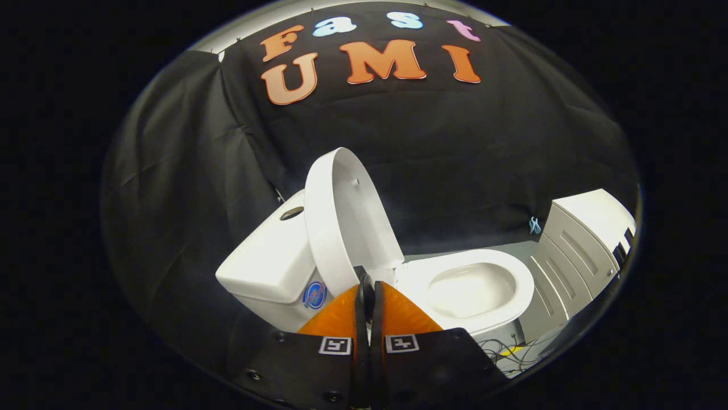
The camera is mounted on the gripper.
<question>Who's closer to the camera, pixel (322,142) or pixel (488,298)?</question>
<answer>The nearer one is pixel (488,298).</answer>
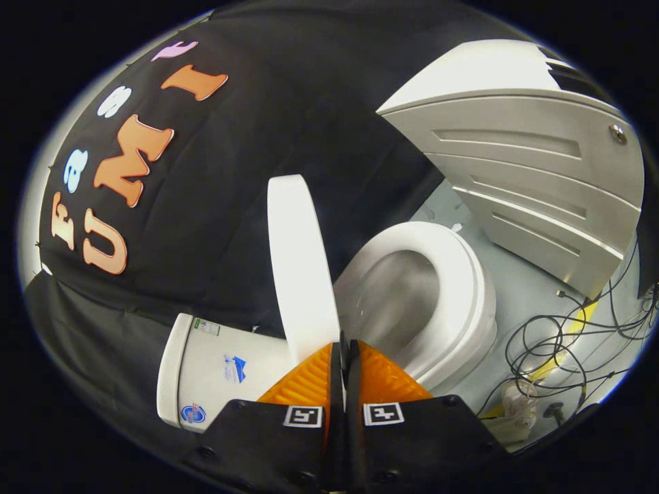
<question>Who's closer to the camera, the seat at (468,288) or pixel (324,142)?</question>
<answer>The nearer one is the seat at (468,288).</answer>
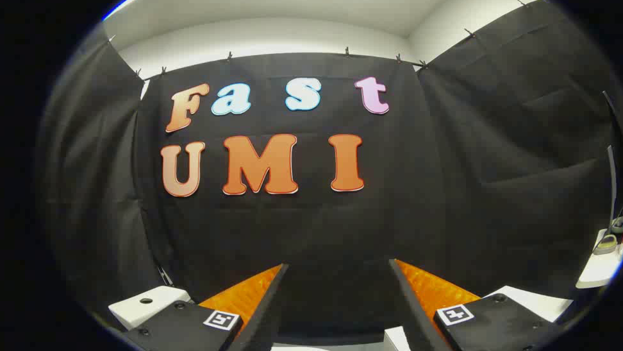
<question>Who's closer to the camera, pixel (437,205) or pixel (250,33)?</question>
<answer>The nearer one is pixel (437,205).</answer>
